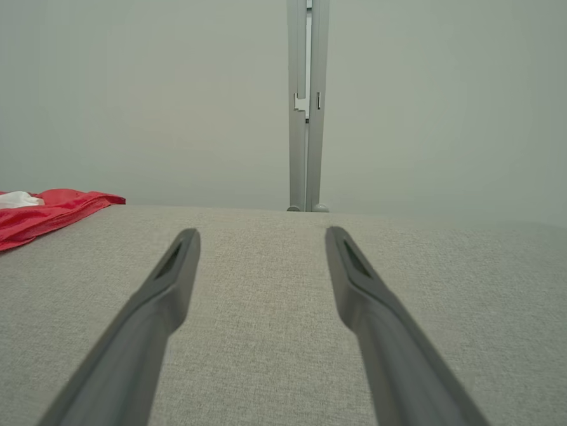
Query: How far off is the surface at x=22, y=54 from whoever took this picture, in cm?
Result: 69.0 cm
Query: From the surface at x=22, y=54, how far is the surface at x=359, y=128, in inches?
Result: 32.5 in
